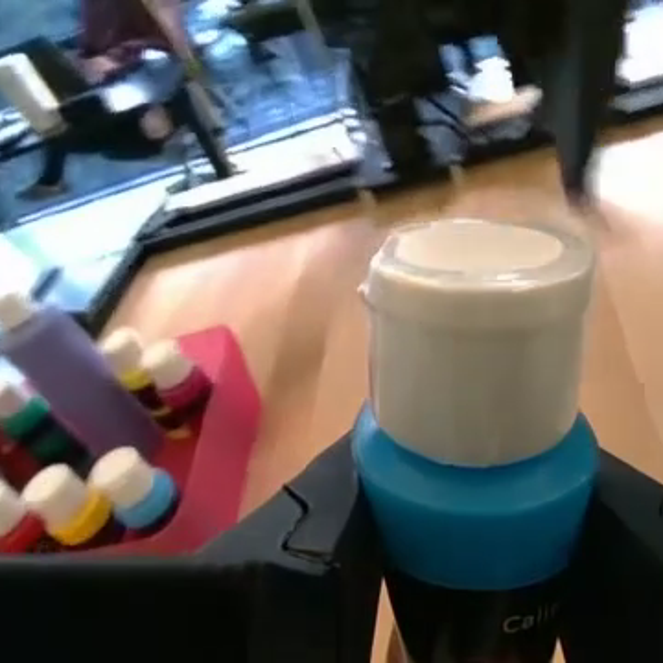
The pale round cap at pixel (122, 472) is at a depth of 13in.
